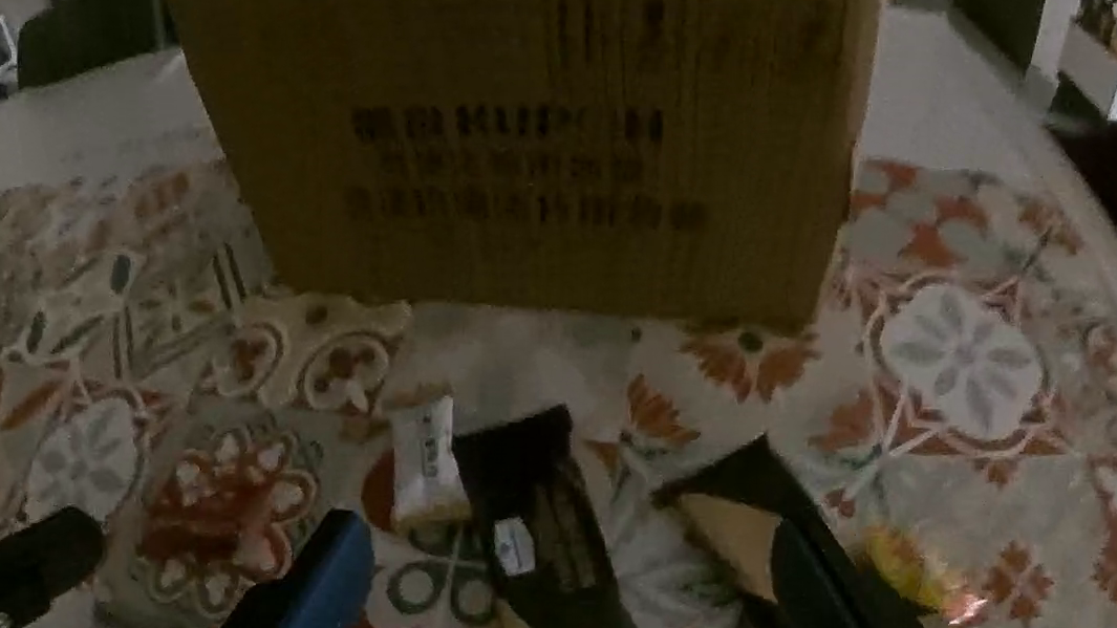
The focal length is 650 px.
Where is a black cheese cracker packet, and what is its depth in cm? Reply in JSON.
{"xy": [564, 623], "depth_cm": 16.2}
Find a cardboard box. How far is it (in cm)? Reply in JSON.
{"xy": [576, 88], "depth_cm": 17.6}
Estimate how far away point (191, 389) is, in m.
0.24
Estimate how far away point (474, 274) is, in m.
0.24
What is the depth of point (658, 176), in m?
0.20
